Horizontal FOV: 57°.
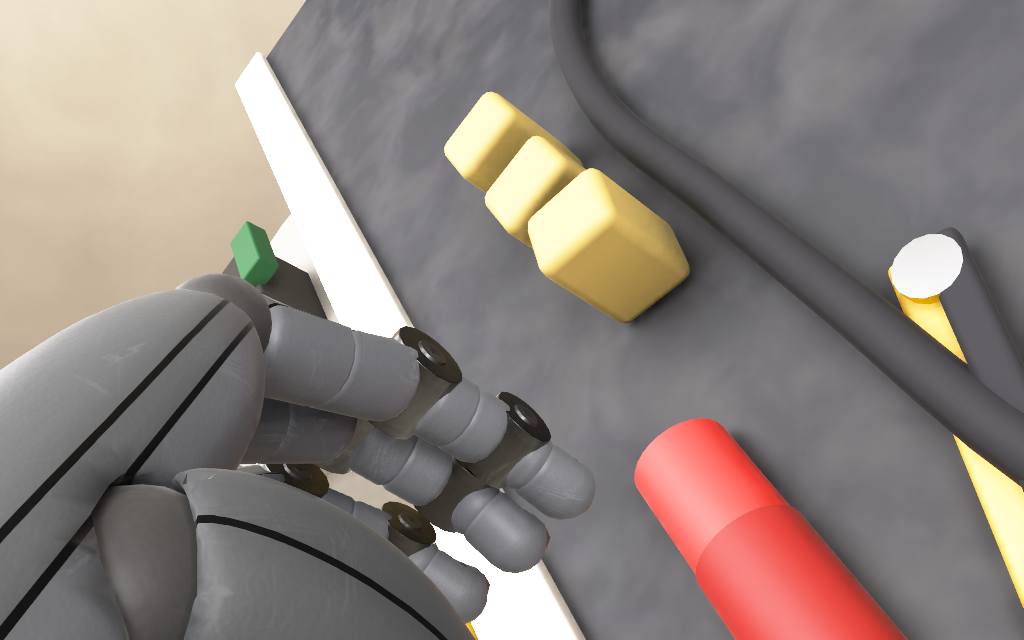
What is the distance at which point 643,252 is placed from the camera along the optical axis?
12.77 inches

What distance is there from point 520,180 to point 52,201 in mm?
2050

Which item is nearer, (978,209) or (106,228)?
(978,209)

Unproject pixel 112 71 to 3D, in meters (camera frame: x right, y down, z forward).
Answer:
(-0.855, -0.532, 2.013)

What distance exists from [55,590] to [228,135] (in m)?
2.249

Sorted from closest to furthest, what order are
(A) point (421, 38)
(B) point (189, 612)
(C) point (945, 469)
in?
(B) point (189, 612) < (C) point (945, 469) < (A) point (421, 38)

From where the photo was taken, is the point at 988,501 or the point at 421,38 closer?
the point at 988,501

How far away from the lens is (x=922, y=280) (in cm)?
26.2

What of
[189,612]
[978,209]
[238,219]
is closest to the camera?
[189,612]

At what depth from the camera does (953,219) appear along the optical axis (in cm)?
27.6

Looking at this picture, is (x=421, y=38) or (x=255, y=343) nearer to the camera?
(x=255, y=343)

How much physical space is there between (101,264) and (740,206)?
218.4 centimetres

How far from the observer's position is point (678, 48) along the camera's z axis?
0.399 metres

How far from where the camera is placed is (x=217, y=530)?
7.7cm

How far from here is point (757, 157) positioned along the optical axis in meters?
0.342

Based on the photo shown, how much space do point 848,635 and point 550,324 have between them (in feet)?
0.613

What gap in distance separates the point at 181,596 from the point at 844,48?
318mm

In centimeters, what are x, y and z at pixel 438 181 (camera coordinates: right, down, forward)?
(-3.9, -7.3, 49.7)

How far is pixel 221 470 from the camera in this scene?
0.277 feet

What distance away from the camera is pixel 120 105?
205.6cm

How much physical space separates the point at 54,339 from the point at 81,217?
7.460 feet

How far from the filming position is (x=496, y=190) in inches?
14.23

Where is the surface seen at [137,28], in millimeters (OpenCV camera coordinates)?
(-791, -616, 1987)
